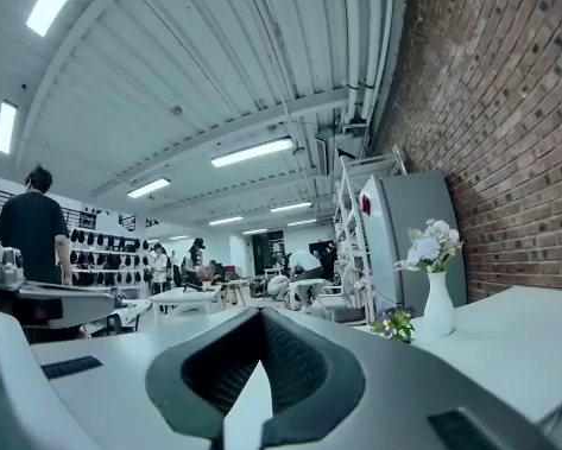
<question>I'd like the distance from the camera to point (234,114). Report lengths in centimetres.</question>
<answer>approx. 204.1 cm</answer>
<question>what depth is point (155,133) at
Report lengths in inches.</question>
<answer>approx. 79.4 in</answer>
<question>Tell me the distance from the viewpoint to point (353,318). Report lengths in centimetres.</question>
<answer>approx. 173.0 cm</answer>
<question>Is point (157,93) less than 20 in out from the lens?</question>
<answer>nope</answer>
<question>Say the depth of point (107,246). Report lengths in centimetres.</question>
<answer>approx. 289.8 cm</answer>
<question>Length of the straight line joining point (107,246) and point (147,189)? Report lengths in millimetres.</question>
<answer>approx. 1770 mm</answer>
